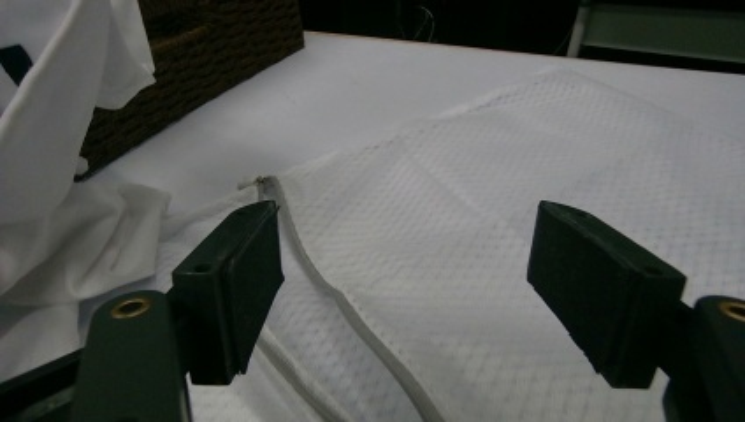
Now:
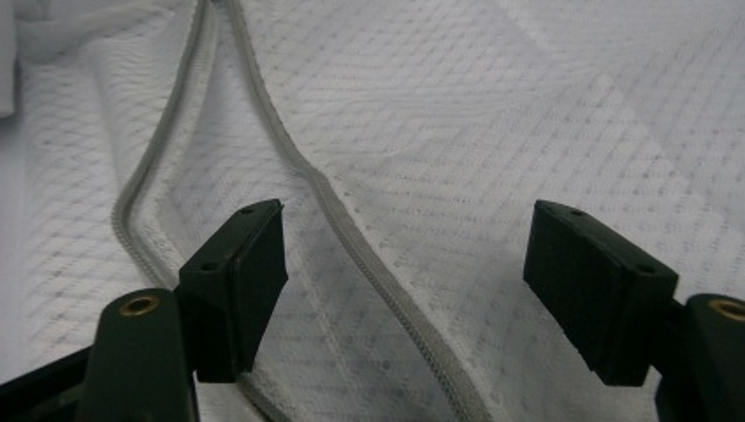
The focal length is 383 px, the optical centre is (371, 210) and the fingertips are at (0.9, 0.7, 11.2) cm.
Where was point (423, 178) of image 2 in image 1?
[400, 288]
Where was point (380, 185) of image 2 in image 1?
[374, 294]
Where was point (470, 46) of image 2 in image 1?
[425, 208]
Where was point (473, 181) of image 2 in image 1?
[430, 287]
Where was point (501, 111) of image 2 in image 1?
[444, 246]
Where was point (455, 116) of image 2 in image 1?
[417, 251]
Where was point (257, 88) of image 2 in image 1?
[298, 248]
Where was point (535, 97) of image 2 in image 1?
[463, 236]
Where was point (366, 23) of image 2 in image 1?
[360, 200]
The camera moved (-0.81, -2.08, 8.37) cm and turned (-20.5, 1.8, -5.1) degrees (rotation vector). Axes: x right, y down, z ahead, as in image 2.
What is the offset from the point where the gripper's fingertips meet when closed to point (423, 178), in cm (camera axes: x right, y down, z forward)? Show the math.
Same point in image 1: (400, 288)
Lens distortion: small
Corrected for the turn = (400, 288) rotated by (20.5, -1.8, 5.1) degrees = (387, 151)
Shift in x = 387 - 423 = -36 px
Pixels from centre = 387 - 371 = 16 px
Depth = (focal length × move right - pixels from centre × move ahead) / shift = (383 × (-0.81) - 16 × 8.37) / (-36) = (-310.23 - 133.92) / (-36) = -444.15 / (-36) = 12.3 cm
Right of the camera = (x - centre x) × depth / focal length = (423 - 371) × 12.3 / 383 = 1.7 cm
Down from the camera = (y - centre y) × depth / focal length = (178 - 210) × 12.3 / 383 = -1.0 cm
From the fingertips = (right, down, depth) - fingertips = (1.7, -1.0, 12.3) - (0.9, 0.7, 11.2) = (0.8, -1.7, 1.1) cm
Between the fingers? no
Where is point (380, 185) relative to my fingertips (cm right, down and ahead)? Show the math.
Same point in image 1: (374, 294)
Lens distortion: small
Corrected for the turn = (374, 294) rotated by (20.5, -1.8, 5.1) degrees = (361, 155)
Shift in y = 155 - 185 = -30 px
Pixels from centre = 155 - 210 = -55 px
Depth = (focal length × move down - pixels from centre × move ahead) / shift = (383 × (-2.08) - (-55) × 8.37) / (-30) = (-796.64 - (-460.35)) / (-30) = -336.29 / (-30) = 11.2 cm
Right of the camera = (x - centre x) × depth / focal length = (380 - 371) × 11.2 / 383 = 0.3 cm
Down from the camera = (y - centre y) × depth / focal length = (185 - 210) × 11.2 / 383 = -0.7 cm
From the fingertips = (right, down, depth) - fingertips = (0.3, -0.7, 11.2) - (0.9, 0.7, 11.2) = (-0.6, -1.4, 0.0) cm
Between the fingers? maybe
